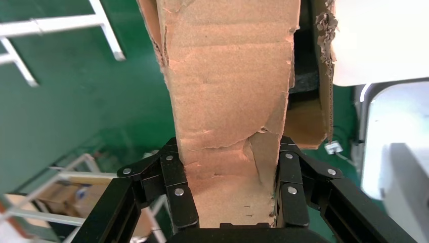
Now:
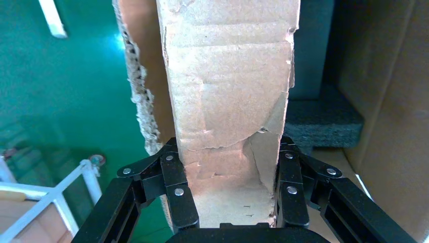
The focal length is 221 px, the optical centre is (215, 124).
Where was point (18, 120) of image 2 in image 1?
[99, 131]
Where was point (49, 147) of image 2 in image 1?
[121, 150]
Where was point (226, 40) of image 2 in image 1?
moved
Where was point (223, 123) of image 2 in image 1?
moved
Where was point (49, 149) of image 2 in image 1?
[121, 151]
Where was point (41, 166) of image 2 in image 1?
[116, 165]
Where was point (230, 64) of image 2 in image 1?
moved
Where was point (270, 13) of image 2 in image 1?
moved
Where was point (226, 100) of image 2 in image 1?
moved
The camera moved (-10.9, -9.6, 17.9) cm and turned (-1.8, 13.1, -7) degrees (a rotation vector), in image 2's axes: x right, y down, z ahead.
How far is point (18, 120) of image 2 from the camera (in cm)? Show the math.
Match in image 1: (99, 131)
Lens distortion: small
Corrected for the turn = (99, 131) rotated by (1.8, -13.1, 7) degrees = (25, 105)
Disparity in y = 105 - 120 = -15 px
Pixels from centre = 105 - 124 = -19 px
Depth = (focal length * move down - pixels from centre * move ahead) / disparity = (221 * (-9.6) - (-19) * 17.9) / (-15) = (-2121.6 - (-340.1)) / (-15) = -1781.5 / (-15) = 118.8 cm
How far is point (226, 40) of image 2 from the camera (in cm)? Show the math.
Match in image 1: it moved, so can't triangulate
Depth by eye ~ 9.1 cm
